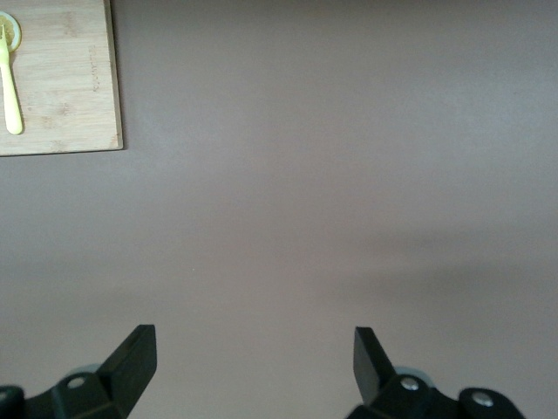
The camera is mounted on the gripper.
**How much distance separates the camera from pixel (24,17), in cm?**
~51.1 centimetres

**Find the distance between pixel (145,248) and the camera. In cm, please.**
~55.7 centimetres

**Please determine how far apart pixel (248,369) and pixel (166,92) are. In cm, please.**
~47.7 centimetres

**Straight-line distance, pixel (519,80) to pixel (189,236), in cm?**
~56.8 centimetres

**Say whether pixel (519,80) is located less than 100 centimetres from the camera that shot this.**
yes

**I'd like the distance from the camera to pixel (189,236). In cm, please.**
~55.2 centimetres

